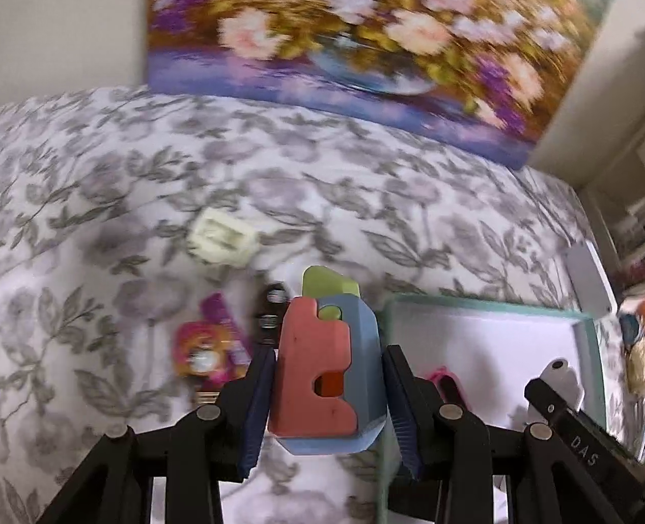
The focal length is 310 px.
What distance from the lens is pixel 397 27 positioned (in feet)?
0.946

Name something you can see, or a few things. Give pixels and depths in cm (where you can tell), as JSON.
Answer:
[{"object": "black clip", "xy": [271, 311], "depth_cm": 21.8}, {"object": "colourful toy packet", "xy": [210, 341], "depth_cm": 19.7}, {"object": "flower painting", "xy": [368, 26], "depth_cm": 29.2}, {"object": "teal-rimmed tray", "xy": [592, 362]}]

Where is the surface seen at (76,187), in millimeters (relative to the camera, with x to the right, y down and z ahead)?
(-277, -87, 266)

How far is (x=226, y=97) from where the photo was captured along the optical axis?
37.3cm

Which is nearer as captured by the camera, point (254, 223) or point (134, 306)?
point (134, 306)

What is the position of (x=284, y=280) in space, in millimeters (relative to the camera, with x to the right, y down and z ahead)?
(-32, 15, 261)

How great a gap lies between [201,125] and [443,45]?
315mm

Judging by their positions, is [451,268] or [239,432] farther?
[451,268]

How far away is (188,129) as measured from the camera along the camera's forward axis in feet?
1.087

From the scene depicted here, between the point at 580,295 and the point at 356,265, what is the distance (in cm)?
33.4

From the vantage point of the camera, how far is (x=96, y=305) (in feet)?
0.710

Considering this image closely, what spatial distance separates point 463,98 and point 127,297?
45.0 cm

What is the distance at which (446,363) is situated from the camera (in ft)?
0.817

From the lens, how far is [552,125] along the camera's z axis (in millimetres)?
405

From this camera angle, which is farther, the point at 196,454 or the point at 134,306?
the point at 134,306

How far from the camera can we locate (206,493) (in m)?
0.049

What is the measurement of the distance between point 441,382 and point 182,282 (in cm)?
22.8

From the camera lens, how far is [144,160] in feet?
0.980
